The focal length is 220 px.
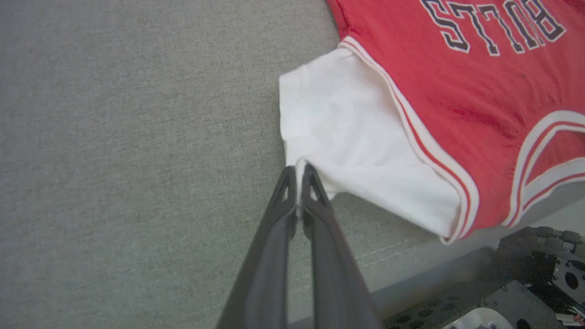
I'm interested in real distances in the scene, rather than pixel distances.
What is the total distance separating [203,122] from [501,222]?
206 millimetres

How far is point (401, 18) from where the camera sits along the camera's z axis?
0.181 meters

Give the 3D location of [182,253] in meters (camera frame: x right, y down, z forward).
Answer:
(-0.060, 0.053, 0.121)

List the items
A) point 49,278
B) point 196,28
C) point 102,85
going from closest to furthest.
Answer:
point 49,278, point 102,85, point 196,28

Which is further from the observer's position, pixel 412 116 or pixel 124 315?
pixel 412 116

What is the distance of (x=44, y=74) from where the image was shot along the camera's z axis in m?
0.142

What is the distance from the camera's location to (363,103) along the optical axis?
5.99 inches

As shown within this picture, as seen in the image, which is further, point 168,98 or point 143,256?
point 168,98

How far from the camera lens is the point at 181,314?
113 mm

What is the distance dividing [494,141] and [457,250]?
3.23 inches

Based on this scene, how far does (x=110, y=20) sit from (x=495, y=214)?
1.000ft

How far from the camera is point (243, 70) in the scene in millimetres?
155

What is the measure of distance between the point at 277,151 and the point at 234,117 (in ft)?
0.117

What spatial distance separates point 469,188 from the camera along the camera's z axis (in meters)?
0.136

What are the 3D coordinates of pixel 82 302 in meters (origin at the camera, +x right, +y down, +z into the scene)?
(-0.109, 0.076, 0.109)

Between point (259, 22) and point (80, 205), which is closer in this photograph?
point (80, 205)

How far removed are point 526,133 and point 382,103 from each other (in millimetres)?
116

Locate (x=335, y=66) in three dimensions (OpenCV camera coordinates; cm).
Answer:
(3.1, -6.4, 15.7)

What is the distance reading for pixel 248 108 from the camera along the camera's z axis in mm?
147

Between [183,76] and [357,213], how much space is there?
0.480 feet

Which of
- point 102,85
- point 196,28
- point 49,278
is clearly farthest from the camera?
point 196,28

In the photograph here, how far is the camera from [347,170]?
128 millimetres

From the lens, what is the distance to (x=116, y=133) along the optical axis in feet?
0.439
